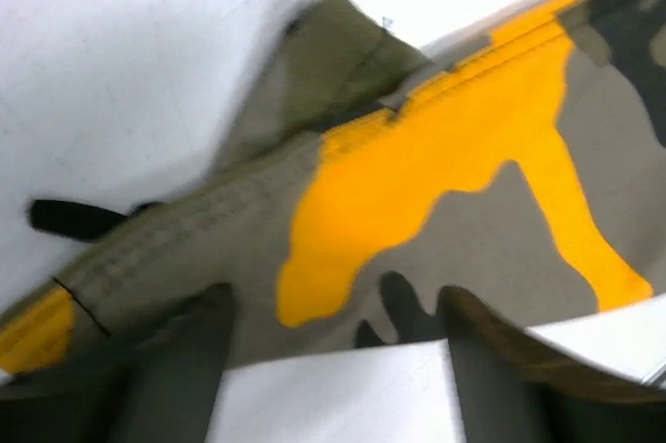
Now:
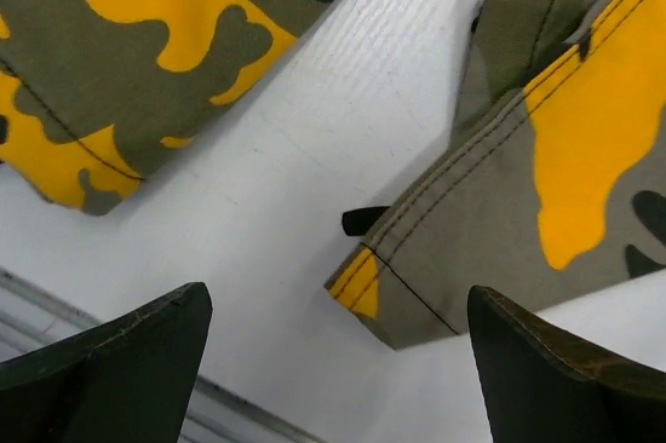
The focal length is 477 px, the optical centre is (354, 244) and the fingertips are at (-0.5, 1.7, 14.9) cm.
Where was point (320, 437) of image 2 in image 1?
out of view
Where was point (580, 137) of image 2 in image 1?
[358, 204]
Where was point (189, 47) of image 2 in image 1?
out of view
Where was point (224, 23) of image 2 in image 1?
out of view
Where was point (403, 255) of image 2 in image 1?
[116, 302]
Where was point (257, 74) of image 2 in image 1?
out of view
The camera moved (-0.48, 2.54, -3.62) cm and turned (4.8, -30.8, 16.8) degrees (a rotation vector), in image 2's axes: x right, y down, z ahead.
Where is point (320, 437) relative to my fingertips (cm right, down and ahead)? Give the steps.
Same point in image 1: out of view, so can't triangulate
Depth ≈ 20.4 cm
Right of the camera = (x - centre x) × depth / focal length = (320 - 354) × 20.4 / 477 = -1.5 cm
Down from the camera = (y - centre y) × depth / focal length = (437 - 244) × 20.4 / 477 = 8.3 cm
From the fingertips = (right, down, depth) - fingertips = (-1.5, 8.3, 20.4) - (-0.5, 1.7, 14.9) = (-1.0, 6.6, 5.5) cm
Between the fingers? no
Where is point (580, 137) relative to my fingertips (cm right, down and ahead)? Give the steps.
Same point in image 1: (358, 204)
Lens distortion: small
Without the rotation = (358, 204) rotated by (-4.8, 30.8, -16.8) degrees = (630, 200)
Disparity in y = 200 - 137 = 63 px
Pixels from centre = 200 - 244 = -44 px
Depth = (focal length × move down - pixels from centre × move ahead) / disparity = (477 × 2.54 - (-44) × (-3.62)) / 63 = (1211.58 - 159.28) / 63 = 1052.3 / 63 = 16.7 cm
Right of the camera = (x - centre x) × depth / focal length = (580 - 354) × 16.7 / 477 = 7.9 cm
Down from the camera = (y - centre y) × depth / focal length = (137 - 244) × 16.7 / 477 = -3.7 cm
From the fingertips = (right, down, depth) - fingertips = (7.9, -3.7, 16.7) - (-0.5, 1.7, 14.9) = (8.4, -5.4, 1.8) cm
Between the fingers? no
